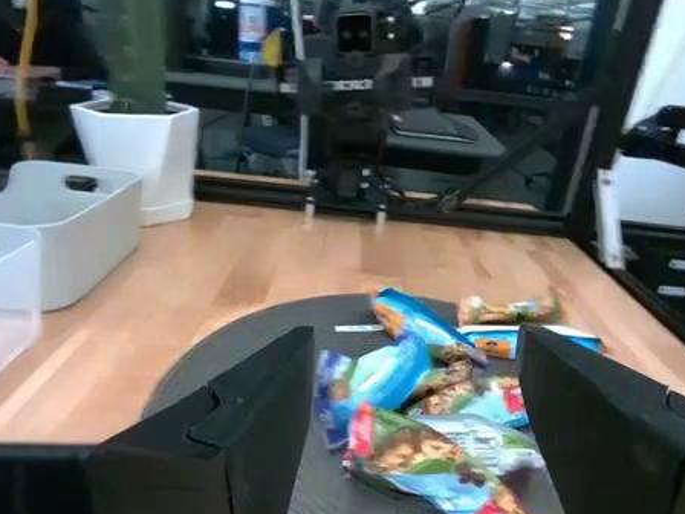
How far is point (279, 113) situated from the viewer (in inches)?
41.81

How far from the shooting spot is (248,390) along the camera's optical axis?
7.5cm

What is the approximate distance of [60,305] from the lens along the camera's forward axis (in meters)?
0.430

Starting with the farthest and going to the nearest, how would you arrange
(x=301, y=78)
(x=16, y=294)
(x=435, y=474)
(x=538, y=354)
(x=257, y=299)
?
(x=301, y=78), (x=257, y=299), (x=16, y=294), (x=435, y=474), (x=538, y=354)

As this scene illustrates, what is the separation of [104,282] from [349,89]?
0.326 metres

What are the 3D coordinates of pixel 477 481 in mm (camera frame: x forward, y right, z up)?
(257, 72, -118)

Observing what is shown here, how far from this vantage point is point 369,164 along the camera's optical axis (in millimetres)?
745

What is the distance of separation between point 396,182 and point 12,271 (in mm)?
628

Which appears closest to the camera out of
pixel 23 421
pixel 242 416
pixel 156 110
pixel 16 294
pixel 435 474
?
pixel 242 416

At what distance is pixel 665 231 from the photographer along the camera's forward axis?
2.600 feet

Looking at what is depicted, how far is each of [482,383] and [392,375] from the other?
6.6cm

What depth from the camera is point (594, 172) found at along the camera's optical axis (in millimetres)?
741

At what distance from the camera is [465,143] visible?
1103 millimetres

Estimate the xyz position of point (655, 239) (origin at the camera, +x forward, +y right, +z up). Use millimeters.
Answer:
(777, 503, 28)

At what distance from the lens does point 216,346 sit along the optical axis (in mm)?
402

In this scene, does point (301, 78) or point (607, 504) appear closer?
point (607, 504)

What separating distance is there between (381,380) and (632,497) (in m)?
0.273

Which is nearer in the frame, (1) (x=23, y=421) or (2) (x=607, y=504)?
(2) (x=607, y=504)

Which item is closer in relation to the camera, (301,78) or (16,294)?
(16,294)

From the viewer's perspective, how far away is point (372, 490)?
285 mm

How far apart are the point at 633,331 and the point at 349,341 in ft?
1.020

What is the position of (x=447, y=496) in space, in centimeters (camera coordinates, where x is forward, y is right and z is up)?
(25.5, 5.5, -12.5)

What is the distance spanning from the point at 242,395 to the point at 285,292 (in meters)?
0.435
